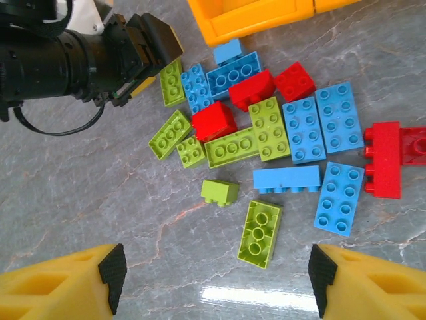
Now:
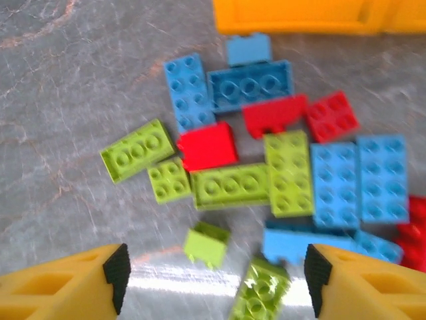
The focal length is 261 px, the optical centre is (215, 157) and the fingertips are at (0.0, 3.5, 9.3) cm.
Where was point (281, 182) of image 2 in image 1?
[263, 135]
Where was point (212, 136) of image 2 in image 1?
[210, 112]
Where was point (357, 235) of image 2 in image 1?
[326, 165]
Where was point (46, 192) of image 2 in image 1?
[120, 178]
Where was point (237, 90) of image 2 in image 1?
[226, 80]
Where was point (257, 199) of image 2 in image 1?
[251, 154]
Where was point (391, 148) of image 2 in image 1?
[340, 93]
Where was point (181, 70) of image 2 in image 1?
[190, 76]
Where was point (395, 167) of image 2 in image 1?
[346, 107]
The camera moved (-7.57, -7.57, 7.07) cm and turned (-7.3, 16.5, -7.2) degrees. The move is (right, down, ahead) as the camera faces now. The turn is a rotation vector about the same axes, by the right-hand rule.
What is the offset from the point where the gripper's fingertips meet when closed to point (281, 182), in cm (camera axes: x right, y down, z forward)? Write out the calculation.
In image 1: (263, 135)
Lens distortion: small
With the camera's turn undone = (263, 135) rotated by (7.3, -16.5, 7.2) degrees = (192, 103)
Shift in x = 192 − 281 = -89 px
Pixels from centre = 192 − 215 = -23 px
Depth = (focal length × move right − pixels from centre × move ahead) / shift = (261 × (-7.57) − (-23) × 7.07) / (-89) = (-1975.77 − (-162.61)) / (-89) = -1813.16 / (-89) = 20.4 cm
Right of the camera = (x − centre x) × depth / focal length = (281 − 215) × 20.4 / 261 = 5.2 cm
Down from the camera = (y − centre y) × depth / focal length = (182 − 157) × 20.4 / 261 = 2.0 cm
From the fingertips = (right, down, depth) − fingertips = (5.2, 2.0, 20.4) − (0.0, 3.5, 9.3) = (5.2, -1.5, 11.1) cm
Would the fingertips close on that exact spot? no
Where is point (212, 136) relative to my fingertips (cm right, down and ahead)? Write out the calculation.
In image 1: (210, 112)
Lens distortion: small
With the camera's turn undone = (210, 112) rotated by (7.3, -16.5, 7.2) degrees = (139, 68)
Shift in x = 139 − 212 = -73 px
Pixels from centre = 139 − 215 = -76 px
Depth = (focal length × move right − pixels from centre × move ahead) / shift = (261 × (-7.57) − (-76) × 7.07) / (-73) = (-1975.77 − (-537.32)) / (-73) = -1438.45 / (-73) = 19.7 cm
Right of the camera = (x − centre x) × depth / focal length = (212 − 215) × 19.7 / 261 = -0.2 cm
Down from the camera = (y − centre y) × depth / focal length = (136 − 157) × 19.7 / 261 = -1.6 cm
From the fingertips = (right, down, depth) − fingertips = (-0.2, -1.6, 19.7) − (0.0, 3.5, 9.3) = (-0.2, -5.1, 10.4) cm
Would the fingertips close on that exact spot? no
